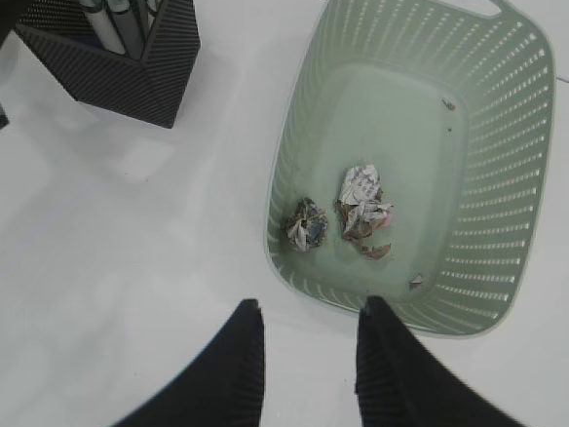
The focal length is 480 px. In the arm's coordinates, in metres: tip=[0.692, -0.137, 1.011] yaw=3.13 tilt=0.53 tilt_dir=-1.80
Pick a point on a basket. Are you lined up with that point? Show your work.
Basket: at (425, 89)
Going straight down, the gripper lands at: (264, 274)
Offset right in the image ~ 0.129 m
Offset up in the image ~ 0.147 m
Image right, in the arm's axes = (cos(yaw), sin(yaw)) = (cos(3.13), sin(3.13)) = (-1.000, 0.012)
Image up, in the arm's axes = (-sin(yaw), cos(yaw)) = (-0.012, -1.000)
Move = offset right * image right + offset up * image up = 0.129 * (-1.000, 0.012) + 0.147 * (-0.012, -1.000) = (-0.131, -0.145) m
Goal = tip + move = (0.692, -0.137) + (-0.131, -0.145) = (0.561, -0.282) m
Length of the move = sqrt((-0.131)**2 + (-0.145)**2) = 0.195 m
Lined up (within 0.02 m)? 0.195 >= 0.02, so no
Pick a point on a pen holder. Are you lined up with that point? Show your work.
Pen holder: at (143, 89)
Going straight down, the gripper lands at: (264, 274)
Offset right in the image ~ -0.073 m
Offset up in the image ~ 0.113 m
Image right, in the arm's axes = (cos(yaw), sin(yaw)) = (cos(3.13), sin(3.13)) = (-1.000, 0.012)
Image up, in the arm's axes = (-sin(yaw), cos(yaw)) = (-0.012, -1.000)
Move = offset right * image right + offset up * image up = -0.073 * (-1.000, 0.012) + 0.113 * (-0.012, -1.000) = (0.072, -0.114) m
Goal = tip + move = (0.692, -0.137) + (0.072, -0.114) = (0.764, -0.251) m
Length of the move = sqrt(0.072**2 + (-0.114)**2) = 0.135 m
Lined up (within 0.02 m)? 0.135 >= 0.02, so no
